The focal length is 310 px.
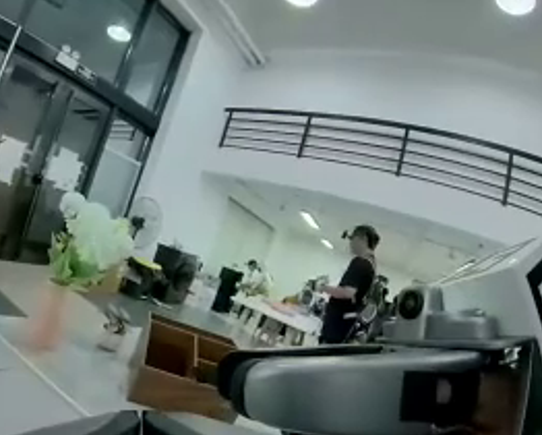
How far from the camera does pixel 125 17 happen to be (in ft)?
12.802

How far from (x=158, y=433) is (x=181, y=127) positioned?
5187mm

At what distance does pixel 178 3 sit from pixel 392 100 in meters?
3.573

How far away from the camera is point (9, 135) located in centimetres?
264.8

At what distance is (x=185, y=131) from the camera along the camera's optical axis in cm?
495.2

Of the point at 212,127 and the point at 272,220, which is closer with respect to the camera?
the point at 212,127

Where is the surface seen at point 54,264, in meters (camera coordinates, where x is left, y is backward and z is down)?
(0.339, -0.412, 0.072)

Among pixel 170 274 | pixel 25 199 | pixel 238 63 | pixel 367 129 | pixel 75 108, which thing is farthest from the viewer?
pixel 238 63

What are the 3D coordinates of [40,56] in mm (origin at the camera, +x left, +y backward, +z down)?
(2443, -2768, -2008)

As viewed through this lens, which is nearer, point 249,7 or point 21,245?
point 21,245

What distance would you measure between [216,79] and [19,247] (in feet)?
14.190

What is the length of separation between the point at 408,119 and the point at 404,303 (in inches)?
214.73

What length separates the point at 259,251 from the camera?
21.894 ft

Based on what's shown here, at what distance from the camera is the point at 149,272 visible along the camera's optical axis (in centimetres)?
406.3

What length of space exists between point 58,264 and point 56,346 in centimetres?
18.2

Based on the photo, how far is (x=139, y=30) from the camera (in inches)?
163.08

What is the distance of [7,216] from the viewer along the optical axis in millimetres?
2757

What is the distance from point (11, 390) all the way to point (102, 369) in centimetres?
29.1

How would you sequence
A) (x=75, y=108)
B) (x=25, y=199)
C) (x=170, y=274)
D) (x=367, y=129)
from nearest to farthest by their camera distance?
(x=25, y=199), (x=75, y=108), (x=170, y=274), (x=367, y=129)

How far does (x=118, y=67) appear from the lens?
12.997 feet

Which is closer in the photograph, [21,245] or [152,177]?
[21,245]

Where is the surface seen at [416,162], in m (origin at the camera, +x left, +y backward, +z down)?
(-2.121, -4.783, -0.789)

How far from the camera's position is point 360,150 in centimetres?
506.0
